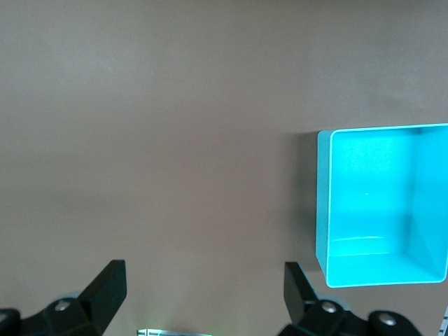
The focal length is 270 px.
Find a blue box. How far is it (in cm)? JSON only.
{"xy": [381, 227], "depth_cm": 62.7}
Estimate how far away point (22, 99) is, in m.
0.57
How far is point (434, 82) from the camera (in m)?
0.55
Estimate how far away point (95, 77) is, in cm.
55.6
